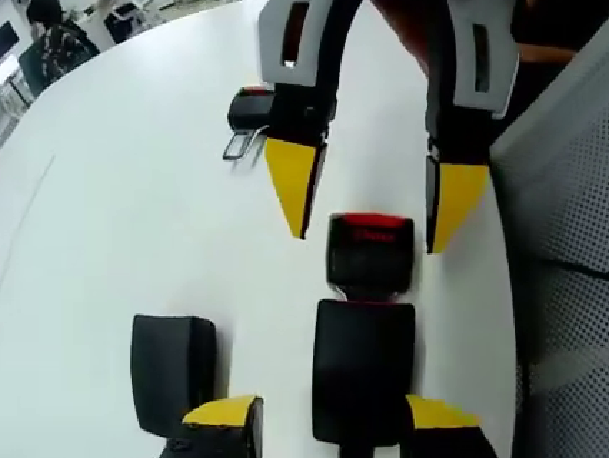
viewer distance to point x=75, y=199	10.2 inches.
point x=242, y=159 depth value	9.3 inches.
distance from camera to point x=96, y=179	10.4 inches.
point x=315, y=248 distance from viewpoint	7.5 inches.
